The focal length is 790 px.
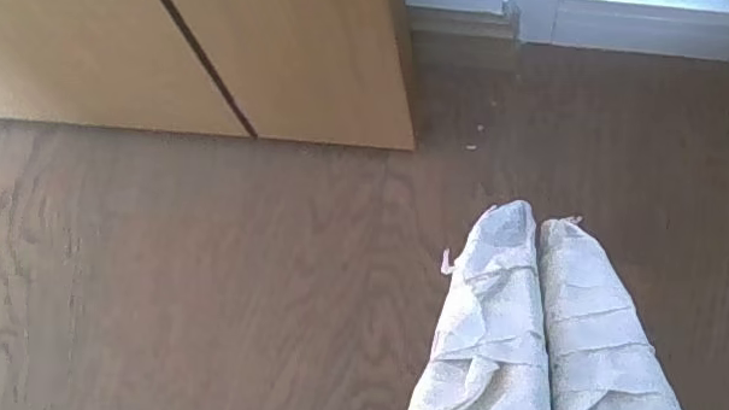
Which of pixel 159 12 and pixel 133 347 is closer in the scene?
pixel 159 12

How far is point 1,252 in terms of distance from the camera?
2.698 feet

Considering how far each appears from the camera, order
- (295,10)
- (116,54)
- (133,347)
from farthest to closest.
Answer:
(133,347)
(116,54)
(295,10)

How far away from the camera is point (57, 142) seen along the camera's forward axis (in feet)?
2.807

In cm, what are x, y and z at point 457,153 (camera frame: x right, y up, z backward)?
(9.7, 5.1, -80.8)

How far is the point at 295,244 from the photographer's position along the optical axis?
0.792 m

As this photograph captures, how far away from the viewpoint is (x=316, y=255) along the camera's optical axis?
78.6cm

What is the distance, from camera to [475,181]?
79.5 cm

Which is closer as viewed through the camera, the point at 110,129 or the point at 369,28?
the point at 369,28

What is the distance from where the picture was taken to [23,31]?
666mm

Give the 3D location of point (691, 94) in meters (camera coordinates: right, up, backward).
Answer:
(0.342, 0.115, -0.801)

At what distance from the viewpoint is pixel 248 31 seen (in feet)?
2.023

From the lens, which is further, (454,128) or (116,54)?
(454,128)

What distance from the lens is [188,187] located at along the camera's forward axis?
0.826 meters

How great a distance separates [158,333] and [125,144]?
0.204 metres

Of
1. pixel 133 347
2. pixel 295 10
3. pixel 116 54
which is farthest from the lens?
pixel 133 347

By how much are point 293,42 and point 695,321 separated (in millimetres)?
449

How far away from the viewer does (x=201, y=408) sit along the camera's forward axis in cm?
74.6

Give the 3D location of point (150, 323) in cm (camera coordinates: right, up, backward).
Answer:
(-20.5, -11.7, -78.1)

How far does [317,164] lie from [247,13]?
9.76 inches

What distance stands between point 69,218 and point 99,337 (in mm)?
128

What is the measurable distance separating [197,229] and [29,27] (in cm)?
24.2

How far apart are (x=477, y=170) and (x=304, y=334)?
0.238m
